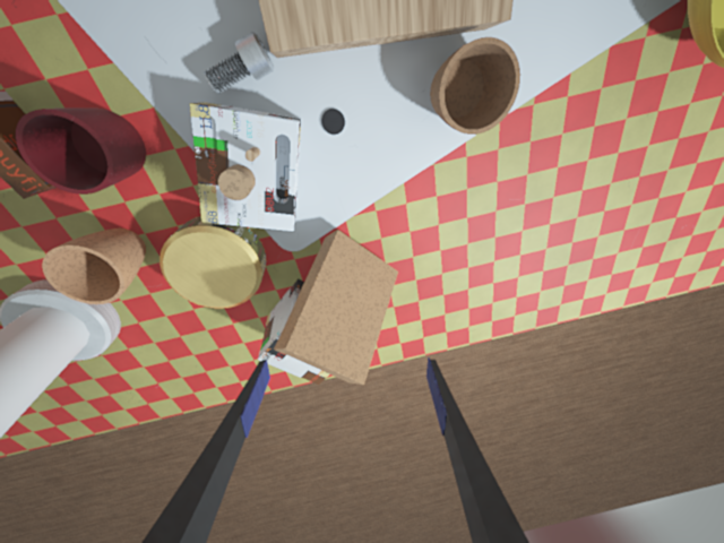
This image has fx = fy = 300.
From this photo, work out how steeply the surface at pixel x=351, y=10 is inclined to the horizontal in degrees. 0
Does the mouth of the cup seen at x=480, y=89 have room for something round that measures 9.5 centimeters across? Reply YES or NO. NO
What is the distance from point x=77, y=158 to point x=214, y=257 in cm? 12.1
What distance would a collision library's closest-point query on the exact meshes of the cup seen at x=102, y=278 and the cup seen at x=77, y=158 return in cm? 3.7
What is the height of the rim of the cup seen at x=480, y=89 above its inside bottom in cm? 3.7
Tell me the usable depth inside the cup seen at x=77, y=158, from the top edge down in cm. 4.2
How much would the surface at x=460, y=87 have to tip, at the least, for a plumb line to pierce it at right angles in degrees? 0
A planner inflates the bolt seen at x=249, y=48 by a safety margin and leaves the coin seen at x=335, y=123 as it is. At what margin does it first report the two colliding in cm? 4.5
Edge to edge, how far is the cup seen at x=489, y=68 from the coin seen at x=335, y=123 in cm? 7.1
